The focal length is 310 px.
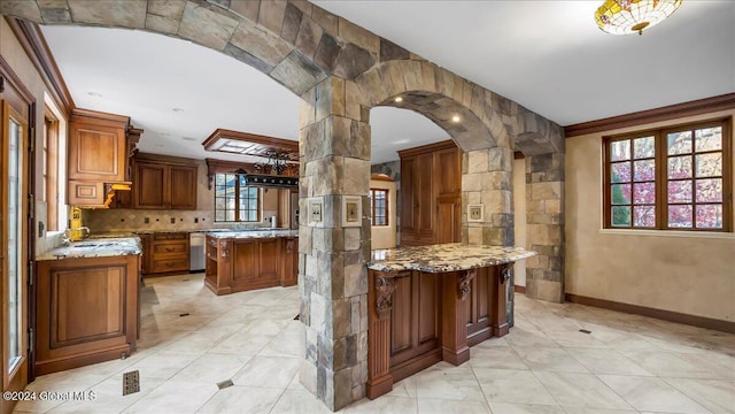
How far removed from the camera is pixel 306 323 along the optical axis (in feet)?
7.06

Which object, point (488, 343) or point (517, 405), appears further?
point (488, 343)

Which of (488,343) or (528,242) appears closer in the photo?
(488,343)

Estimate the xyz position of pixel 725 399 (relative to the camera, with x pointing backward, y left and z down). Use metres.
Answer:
(-2.11, -2.44, 1.31)

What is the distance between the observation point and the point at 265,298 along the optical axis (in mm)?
4535

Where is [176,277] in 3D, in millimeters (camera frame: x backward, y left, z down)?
(-5953, 3677, 1358)

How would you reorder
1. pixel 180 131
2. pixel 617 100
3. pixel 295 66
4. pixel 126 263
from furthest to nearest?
pixel 180 131
pixel 617 100
pixel 126 263
pixel 295 66

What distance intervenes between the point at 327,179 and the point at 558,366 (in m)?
2.44

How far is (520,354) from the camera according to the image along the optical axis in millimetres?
2773

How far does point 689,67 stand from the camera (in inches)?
104

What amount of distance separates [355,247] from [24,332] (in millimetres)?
2451

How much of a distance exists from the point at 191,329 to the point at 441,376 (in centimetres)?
265

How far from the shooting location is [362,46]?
2.12 meters

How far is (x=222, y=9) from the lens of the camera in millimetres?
1592

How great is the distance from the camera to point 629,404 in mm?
2057

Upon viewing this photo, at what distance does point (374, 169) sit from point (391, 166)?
59 cm

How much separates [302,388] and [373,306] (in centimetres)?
78

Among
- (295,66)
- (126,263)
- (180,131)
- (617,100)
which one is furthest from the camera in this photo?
(180,131)

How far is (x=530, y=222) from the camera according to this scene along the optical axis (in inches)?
185

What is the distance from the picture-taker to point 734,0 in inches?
71.9

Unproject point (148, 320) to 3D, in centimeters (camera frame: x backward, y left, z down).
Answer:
(-360, 255, 132)

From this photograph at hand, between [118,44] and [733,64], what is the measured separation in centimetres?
491

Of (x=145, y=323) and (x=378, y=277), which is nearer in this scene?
(x=378, y=277)
